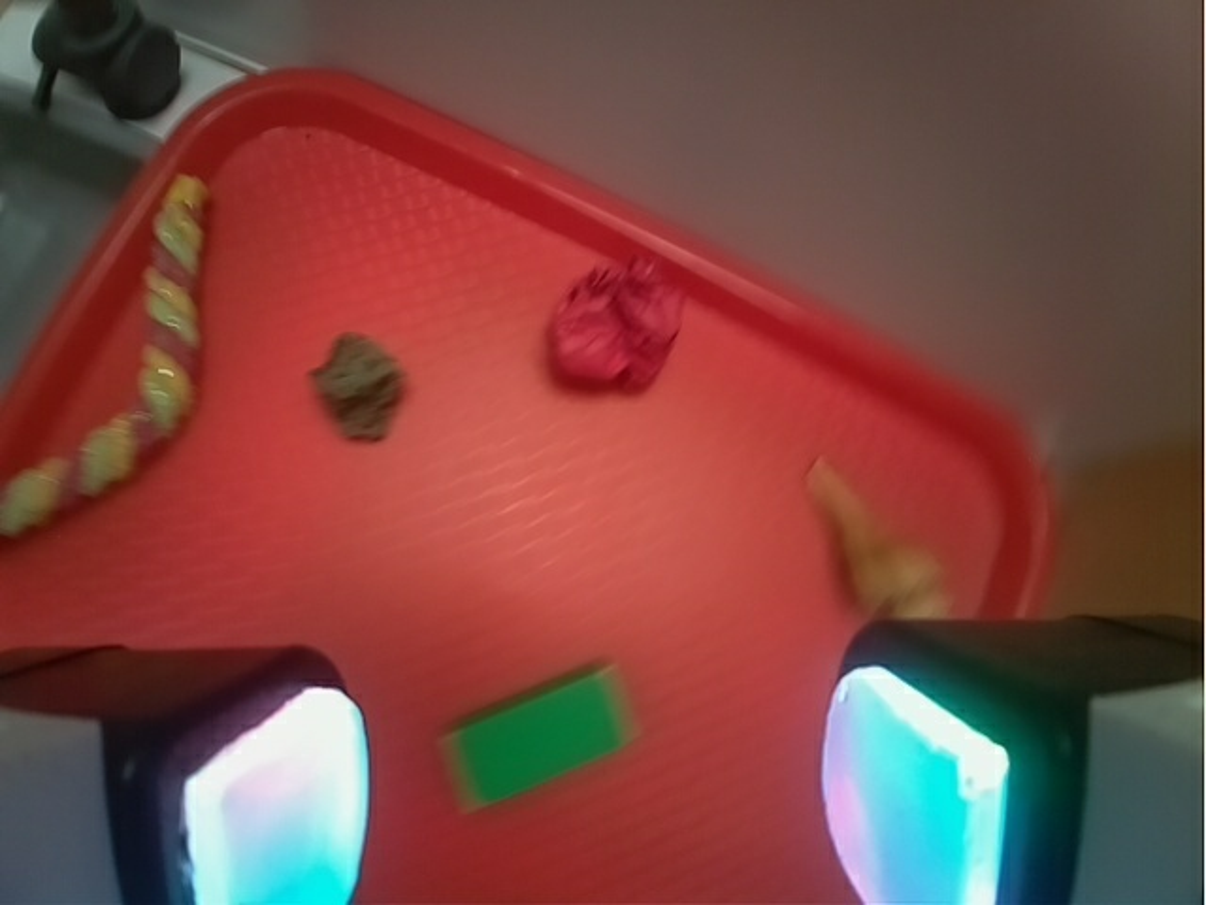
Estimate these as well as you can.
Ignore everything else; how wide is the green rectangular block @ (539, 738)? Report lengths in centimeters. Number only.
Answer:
4
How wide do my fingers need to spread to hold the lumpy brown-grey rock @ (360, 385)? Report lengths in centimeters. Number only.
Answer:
4
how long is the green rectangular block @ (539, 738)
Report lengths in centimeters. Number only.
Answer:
8
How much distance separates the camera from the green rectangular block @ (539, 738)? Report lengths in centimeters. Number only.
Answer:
24
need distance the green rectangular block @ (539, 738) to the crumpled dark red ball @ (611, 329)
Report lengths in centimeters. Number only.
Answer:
17
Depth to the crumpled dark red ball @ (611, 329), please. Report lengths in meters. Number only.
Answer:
0.27
